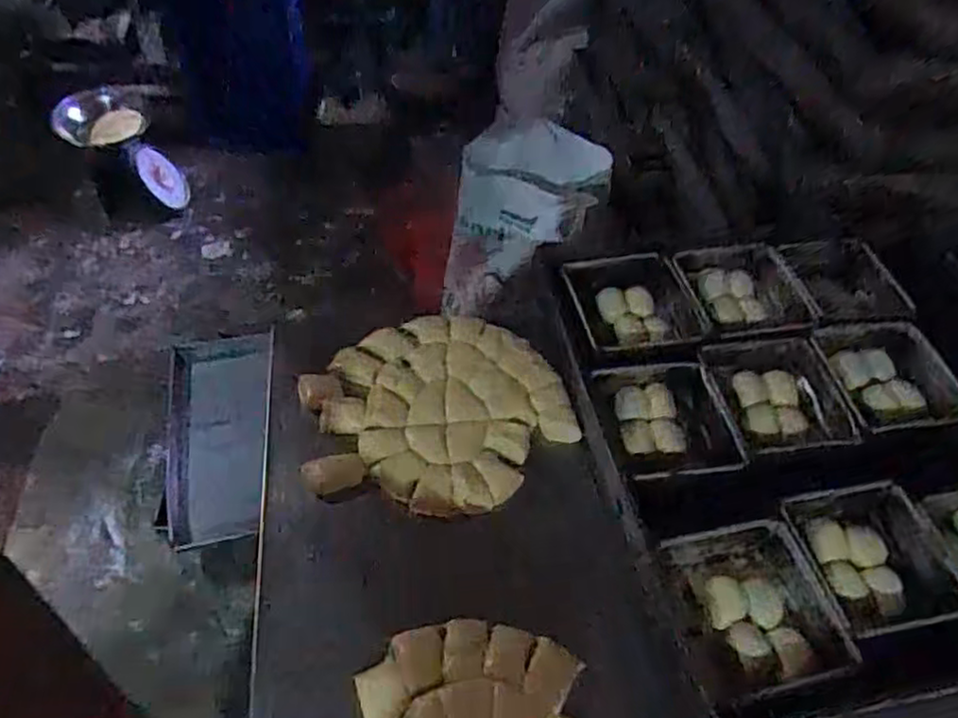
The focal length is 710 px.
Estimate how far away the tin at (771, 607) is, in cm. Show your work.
Edge pixels: (672, 539), (746, 717)
True span ~ 14.4 cm
Apparent span = sqrt((746 - 672)**2 + (717 - 539)**2) = 193 px
Distance from the camera = focal length * true span / apparent span = 710 * 14.4 / 193 = 53.0 cm
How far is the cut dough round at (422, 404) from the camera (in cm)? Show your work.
Edge pixels: (299, 402), (570, 402)
True span ~ 23.7 cm
Apparent span = 570 - 299 = 271 px
Distance from the camera = focal length * true span / apparent span = 710 * 23.7 / 271 = 62.1 cm
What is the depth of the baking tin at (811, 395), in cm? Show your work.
Edge pixels: (700, 349), (860, 441)
True span ~ 17.0 cm
Apparent span = sqrt((860 - 700)**2 + (441 - 349)**2) = 185 px
Distance from the camera = focal length * true span / apparent span = 710 * 17.0 / 185 = 65.2 cm
